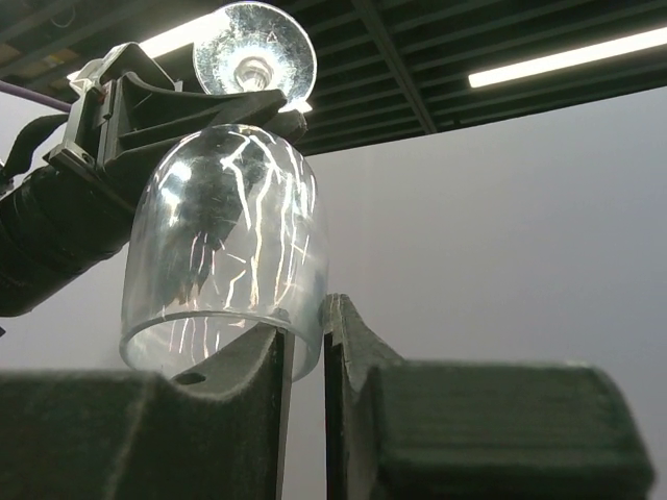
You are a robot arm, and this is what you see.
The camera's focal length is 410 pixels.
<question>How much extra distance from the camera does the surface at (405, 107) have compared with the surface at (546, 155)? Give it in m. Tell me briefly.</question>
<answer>Depth difference is 1.935 metres.</answer>
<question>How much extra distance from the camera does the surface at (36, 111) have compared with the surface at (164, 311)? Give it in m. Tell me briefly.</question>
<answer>Depth difference is 0.547 metres.</answer>
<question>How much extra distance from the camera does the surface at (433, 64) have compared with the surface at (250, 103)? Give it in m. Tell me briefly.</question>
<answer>Depth difference is 1.977 metres.</answer>
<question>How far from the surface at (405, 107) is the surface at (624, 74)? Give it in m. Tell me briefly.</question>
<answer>1.182 metres or so.</answer>
